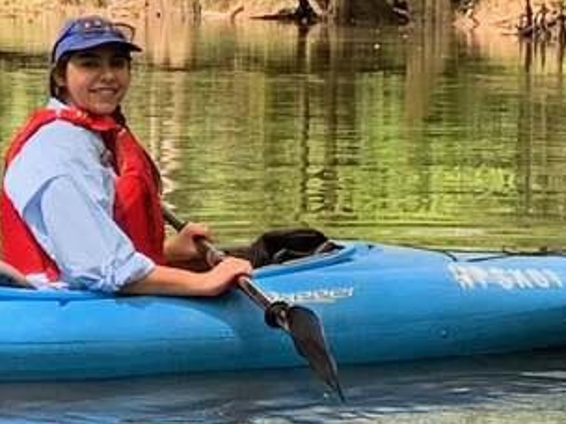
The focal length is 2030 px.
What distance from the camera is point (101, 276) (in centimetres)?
624

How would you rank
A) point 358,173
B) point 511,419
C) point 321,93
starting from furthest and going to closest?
point 321,93
point 358,173
point 511,419

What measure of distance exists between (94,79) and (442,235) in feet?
10.8

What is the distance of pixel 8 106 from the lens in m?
17.1

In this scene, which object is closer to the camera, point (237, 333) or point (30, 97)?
point (237, 333)

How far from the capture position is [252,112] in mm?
16756

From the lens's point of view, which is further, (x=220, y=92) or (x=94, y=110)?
(x=220, y=92)

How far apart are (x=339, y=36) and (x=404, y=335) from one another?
27.6 metres

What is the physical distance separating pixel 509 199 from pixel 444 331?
3.84 meters

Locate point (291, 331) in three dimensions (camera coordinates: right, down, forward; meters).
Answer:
(0.02, 0.36, 6.17)

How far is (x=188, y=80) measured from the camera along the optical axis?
21317 millimetres

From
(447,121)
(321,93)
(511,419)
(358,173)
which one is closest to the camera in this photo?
(511,419)

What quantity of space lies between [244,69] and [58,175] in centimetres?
1762

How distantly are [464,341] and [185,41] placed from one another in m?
26.5

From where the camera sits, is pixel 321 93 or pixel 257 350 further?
pixel 321 93

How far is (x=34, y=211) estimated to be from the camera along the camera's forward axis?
625cm

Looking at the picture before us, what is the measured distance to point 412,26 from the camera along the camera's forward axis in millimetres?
37665

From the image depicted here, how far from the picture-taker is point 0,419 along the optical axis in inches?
230

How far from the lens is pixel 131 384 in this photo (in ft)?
20.8

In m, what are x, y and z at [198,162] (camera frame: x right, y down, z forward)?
(-0.52, -0.30, 12.37)

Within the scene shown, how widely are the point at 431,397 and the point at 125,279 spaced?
100cm

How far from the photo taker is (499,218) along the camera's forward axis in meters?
9.81

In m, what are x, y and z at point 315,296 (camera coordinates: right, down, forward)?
(0.10, 0.27, 6.60)
